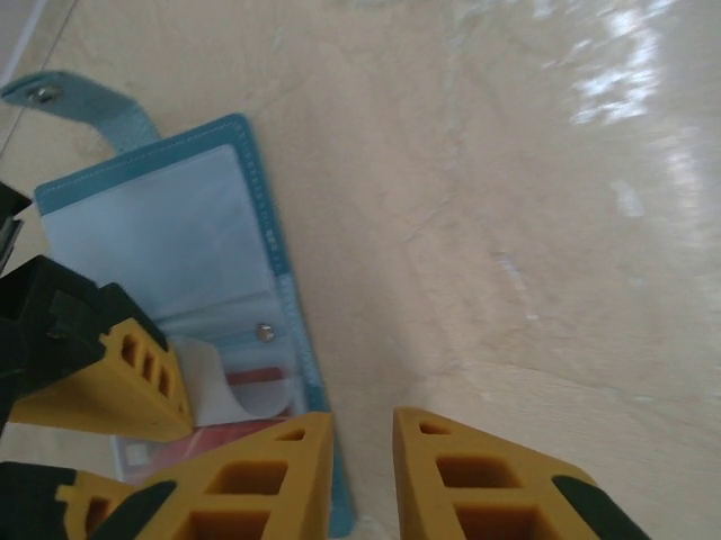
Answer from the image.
| the surface at <704, 239> depth estimate | 12.4 centimeters |
| the surface at <203, 35> depth (from camera) | 15.9 centimeters |
| estimated 3D distance, the surface at <203, 35> to the surface at <451, 62> | 9.1 centimeters |
| the surface at <42, 206> vs the surface at <410, 53> farther | the surface at <42, 206> |
